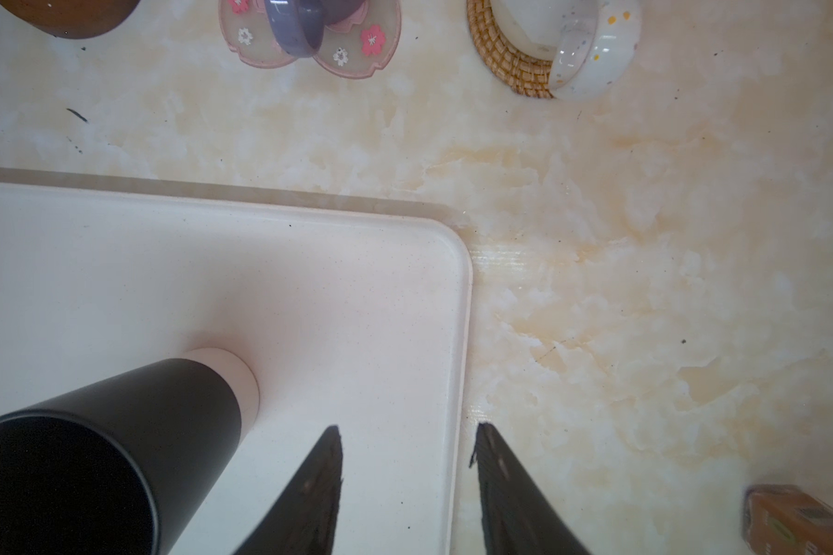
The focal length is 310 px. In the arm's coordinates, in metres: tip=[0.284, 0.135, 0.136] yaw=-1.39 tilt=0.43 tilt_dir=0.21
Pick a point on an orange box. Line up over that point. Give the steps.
Orange box: at (773, 510)
Going straight down, the gripper lands at: (408, 339)
Gap right in the image ~ 0.242 m
Gap up in the image ~ -0.102 m
Image right, in the arm's axes = (cos(yaw), sin(yaw)) = (cos(-1.39), sin(-1.39)) = (0.180, -0.984)
Image up, in the arm's axes = (-sin(yaw), cos(yaw)) = (0.984, 0.180)
Move = gap right * image right + gap up * image up = 0.242 * (0.180, -0.984) + (-0.102) * (0.984, 0.180) = (-0.057, -0.256) m
New position = tip + move = (0.284, 0.135) + (-0.057, -0.256) = (0.227, -0.121) m
Distance to move = sqrt((-0.057)**2 + (-0.256)**2) = 0.262 m
Lined up already (within 0.02 m)? 0.262 >= 0.02, so no
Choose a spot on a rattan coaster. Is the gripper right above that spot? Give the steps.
Rattan coaster: at (519, 69)
Going straight down, the gripper lands at: (408, 339)
Gap right in the image ~ 0.070 m
Gap up in the image ~ 0.167 m
Image right, in the arm's axes = (cos(yaw), sin(yaw)) = (cos(-1.39), sin(-1.39)) = (0.180, -0.984)
Image up, in the arm's axes = (-sin(yaw), cos(yaw)) = (0.984, 0.180)
Move = gap right * image right + gap up * image up = 0.070 * (0.180, -0.984) + 0.167 * (0.984, 0.180) = (0.177, -0.039) m
New position = tip + move = (0.284, 0.135) + (0.177, -0.039) = (0.461, 0.096) m
Distance to move = sqrt(0.177**2 + (-0.039)**2) = 0.181 m
Lined up (within 0.02 m)? 0.181 >= 0.02, so no
